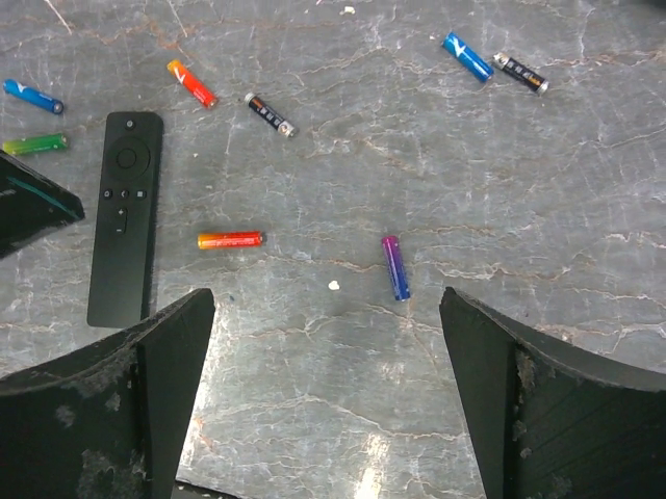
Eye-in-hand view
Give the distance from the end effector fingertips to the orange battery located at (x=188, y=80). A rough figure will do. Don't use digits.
Twenty-two centimetres.

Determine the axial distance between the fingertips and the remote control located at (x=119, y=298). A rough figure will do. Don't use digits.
Seven centimetres.

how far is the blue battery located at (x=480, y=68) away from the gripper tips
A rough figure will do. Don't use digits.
Twenty-two centimetres.

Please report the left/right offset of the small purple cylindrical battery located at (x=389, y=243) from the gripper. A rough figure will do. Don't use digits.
Right: four centimetres.

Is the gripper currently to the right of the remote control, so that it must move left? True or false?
True.

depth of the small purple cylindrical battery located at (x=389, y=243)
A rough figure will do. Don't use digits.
Twenty-seven centimetres.

